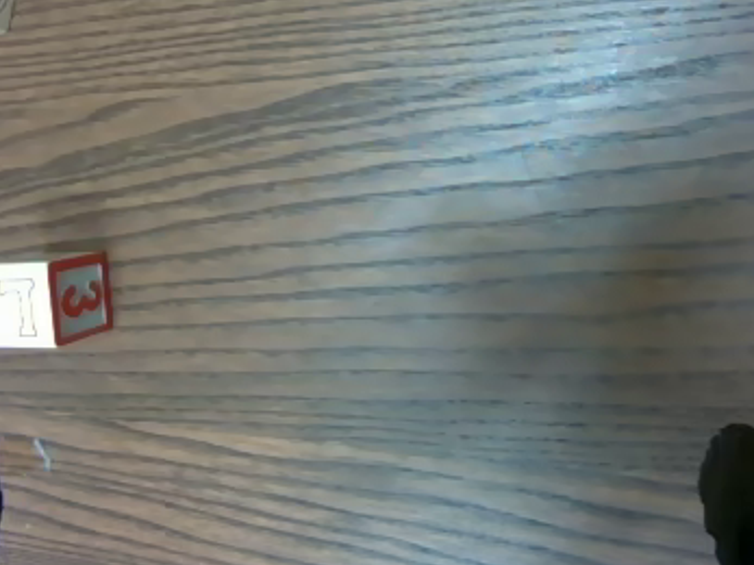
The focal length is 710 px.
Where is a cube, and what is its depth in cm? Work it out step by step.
Position in the image: (48, 298)
Endpoints: (42, 260), (51, 347)
Span in pixels = √((51 - 42)² + (347 - 260)²) = 87 px
Physical span ≈ 2.9 cm
Distance from the camera = focal length · physical span / span in pixels = 710 · 2.9 / 87 = 23.7 cm
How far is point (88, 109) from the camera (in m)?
0.26
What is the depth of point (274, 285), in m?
0.24
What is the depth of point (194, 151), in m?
0.25
